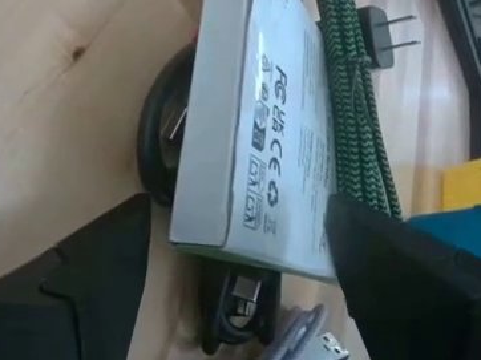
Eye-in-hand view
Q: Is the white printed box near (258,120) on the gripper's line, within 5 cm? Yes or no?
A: Yes
